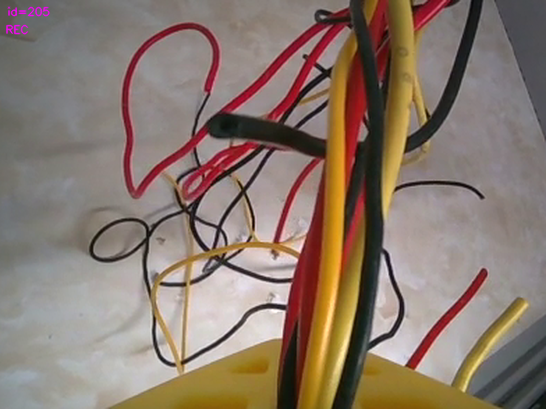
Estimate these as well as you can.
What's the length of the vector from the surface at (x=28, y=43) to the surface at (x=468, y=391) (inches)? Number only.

15.1

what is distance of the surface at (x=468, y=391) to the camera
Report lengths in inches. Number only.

16.7

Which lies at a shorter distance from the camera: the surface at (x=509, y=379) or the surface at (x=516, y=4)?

surface at (x=509, y=379)

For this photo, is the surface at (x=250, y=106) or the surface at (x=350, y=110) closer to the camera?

surface at (x=350, y=110)

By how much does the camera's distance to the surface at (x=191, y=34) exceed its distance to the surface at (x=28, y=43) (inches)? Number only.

2.6

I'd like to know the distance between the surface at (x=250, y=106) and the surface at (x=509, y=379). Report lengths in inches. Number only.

12.6

